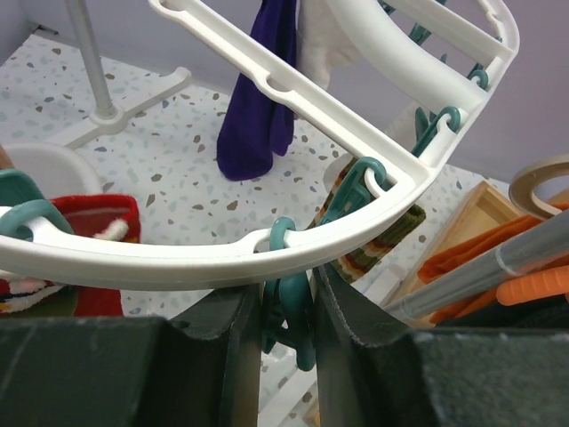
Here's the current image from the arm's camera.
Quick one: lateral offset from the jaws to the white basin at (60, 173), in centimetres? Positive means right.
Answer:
-29.6
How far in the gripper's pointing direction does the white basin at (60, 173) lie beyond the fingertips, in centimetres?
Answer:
24.7
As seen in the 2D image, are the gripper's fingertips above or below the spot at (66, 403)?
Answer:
above
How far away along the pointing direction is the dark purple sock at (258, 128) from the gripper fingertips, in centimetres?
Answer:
37.3
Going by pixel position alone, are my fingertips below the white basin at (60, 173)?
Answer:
yes
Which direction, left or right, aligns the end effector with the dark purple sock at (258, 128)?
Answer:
left
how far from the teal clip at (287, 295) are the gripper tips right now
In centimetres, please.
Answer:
4.0
